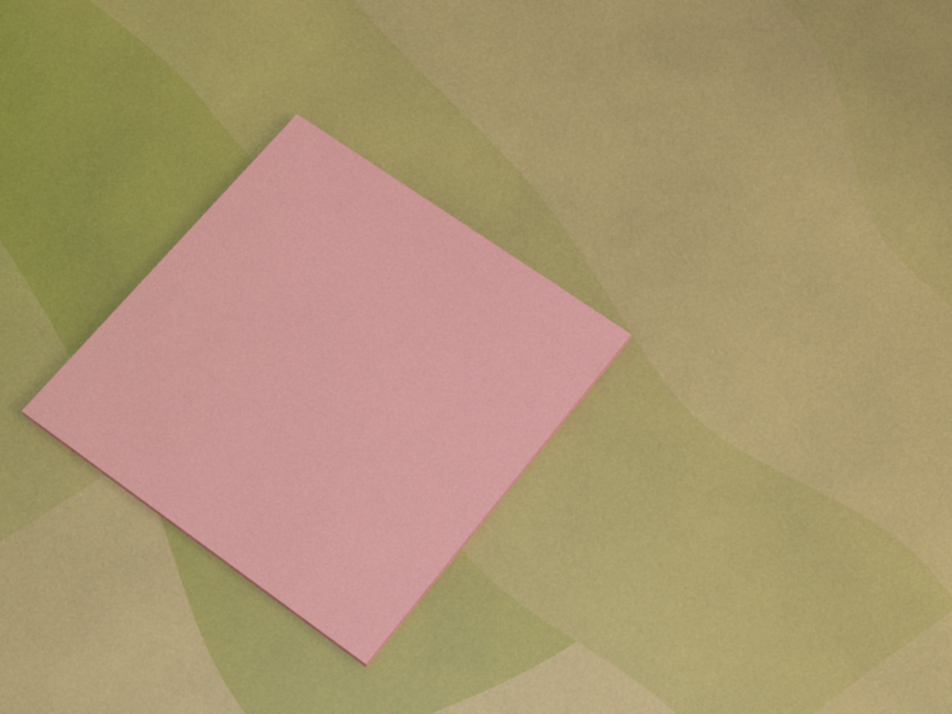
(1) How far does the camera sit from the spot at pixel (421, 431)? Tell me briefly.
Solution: Depth: 401 mm.
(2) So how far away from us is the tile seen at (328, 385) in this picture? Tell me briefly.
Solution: I'd say 405 mm.
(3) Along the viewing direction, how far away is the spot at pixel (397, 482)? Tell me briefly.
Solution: Approximately 396 mm.
